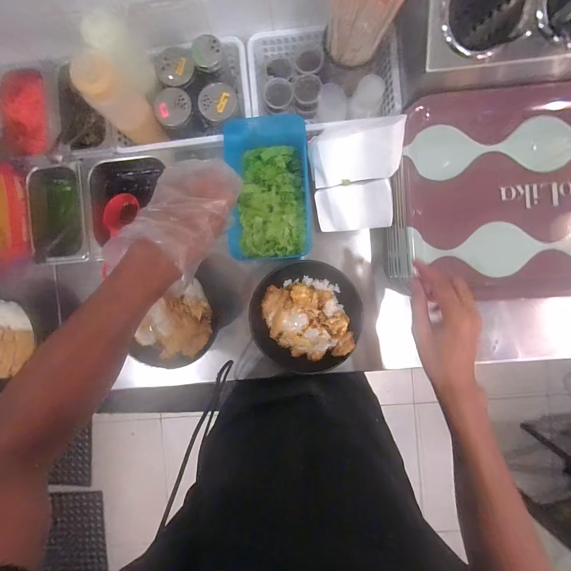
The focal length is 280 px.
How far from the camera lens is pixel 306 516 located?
46.6cm

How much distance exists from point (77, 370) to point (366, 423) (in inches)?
19.63

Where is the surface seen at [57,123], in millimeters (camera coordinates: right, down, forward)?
(-408, -290, 500)

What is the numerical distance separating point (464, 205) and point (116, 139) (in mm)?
599

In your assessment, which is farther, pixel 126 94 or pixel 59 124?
pixel 59 124

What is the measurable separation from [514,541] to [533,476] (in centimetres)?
138.6

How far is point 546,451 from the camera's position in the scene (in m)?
1.202

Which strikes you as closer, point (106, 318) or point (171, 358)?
point (106, 318)

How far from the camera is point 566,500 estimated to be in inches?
44.69

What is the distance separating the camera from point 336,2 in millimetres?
342

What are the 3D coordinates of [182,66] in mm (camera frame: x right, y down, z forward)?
(-168, -359, 459)

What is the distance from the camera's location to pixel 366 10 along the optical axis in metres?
0.333

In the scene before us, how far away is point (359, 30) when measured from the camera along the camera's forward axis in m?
0.357

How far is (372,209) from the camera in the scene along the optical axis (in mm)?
442

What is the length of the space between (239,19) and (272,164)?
228mm

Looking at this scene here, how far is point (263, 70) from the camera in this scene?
50.9 centimetres

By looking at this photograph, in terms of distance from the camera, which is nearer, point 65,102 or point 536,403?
point 65,102

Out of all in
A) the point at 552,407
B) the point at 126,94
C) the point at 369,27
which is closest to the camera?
the point at 369,27

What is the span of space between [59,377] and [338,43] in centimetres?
52.3

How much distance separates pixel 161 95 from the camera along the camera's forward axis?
0.475 m

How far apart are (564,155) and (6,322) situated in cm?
96.4

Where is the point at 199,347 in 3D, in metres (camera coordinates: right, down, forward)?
(-0.143, 0.103, 0.467)

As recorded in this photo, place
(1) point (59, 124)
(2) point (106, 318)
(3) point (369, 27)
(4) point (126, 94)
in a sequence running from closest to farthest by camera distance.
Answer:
(2) point (106, 318) < (3) point (369, 27) < (4) point (126, 94) < (1) point (59, 124)
